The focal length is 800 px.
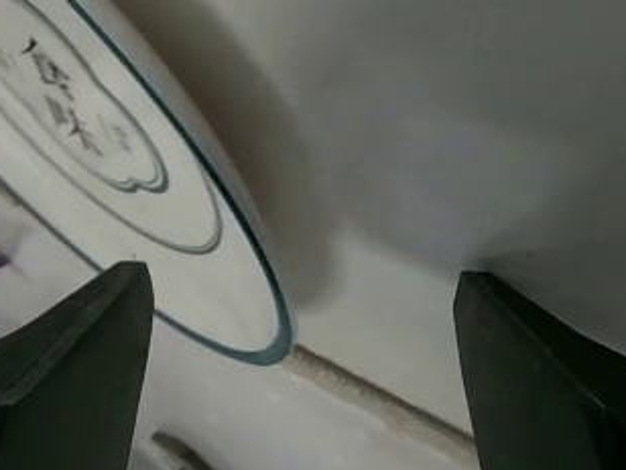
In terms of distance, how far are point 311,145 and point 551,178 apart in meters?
0.05

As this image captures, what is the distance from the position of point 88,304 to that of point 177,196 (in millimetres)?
81

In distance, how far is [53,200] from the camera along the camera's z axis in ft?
0.90

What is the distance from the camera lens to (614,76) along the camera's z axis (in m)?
0.09

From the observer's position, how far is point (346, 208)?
0.515 ft

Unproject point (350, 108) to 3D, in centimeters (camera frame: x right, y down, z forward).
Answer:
(0.6, -2.1, 12.9)

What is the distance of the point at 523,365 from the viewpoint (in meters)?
0.11

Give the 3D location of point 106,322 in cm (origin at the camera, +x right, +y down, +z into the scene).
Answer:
(-3.0, 1.3, 11.8)

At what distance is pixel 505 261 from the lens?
133mm

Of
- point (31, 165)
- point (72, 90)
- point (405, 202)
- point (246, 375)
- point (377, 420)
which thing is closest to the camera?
point (405, 202)

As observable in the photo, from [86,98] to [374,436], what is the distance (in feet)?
0.44

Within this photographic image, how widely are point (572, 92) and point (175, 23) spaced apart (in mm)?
80

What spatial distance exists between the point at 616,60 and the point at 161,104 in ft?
0.24

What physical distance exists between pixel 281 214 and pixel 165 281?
0.09m

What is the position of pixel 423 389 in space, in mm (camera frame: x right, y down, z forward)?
(28, 39, 206)

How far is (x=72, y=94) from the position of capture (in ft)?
0.66

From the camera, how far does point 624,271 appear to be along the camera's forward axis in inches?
4.49

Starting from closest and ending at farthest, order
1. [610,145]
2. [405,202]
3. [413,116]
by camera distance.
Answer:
1. [610,145]
2. [413,116]
3. [405,202]

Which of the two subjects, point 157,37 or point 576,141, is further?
point 157,37

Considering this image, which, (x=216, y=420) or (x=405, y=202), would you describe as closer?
(x=405, y=202)

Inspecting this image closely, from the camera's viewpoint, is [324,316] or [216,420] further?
[216,420]

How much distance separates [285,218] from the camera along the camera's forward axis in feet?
0.59

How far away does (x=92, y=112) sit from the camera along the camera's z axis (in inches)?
7.91
